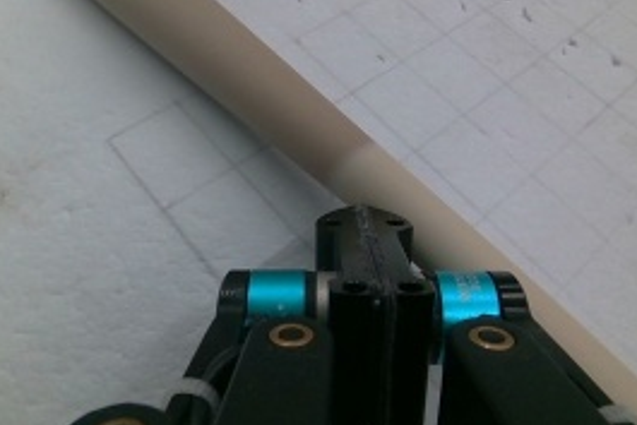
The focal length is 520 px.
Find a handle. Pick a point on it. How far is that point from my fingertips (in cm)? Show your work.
Where the fingertips would meet: pixel (352, 262), depth ≈ 11.4 cm
Handle: pixel (258, 85), depth ≈ 11.5 cm
Ahead = object depth − fingertip depth = 11.5 − 11.4 = 0.1 cm
Right of the fingertips ≈ -2.1 cm
Down from the fingertips ≈ -3.9 cm
Distance = √(ahead² + right² + down²) = √(0.1² + (-2.1)² + (-3.9)²) = 4.4 cm
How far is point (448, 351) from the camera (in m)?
0.07
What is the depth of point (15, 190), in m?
0.11
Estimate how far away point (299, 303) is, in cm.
7.9
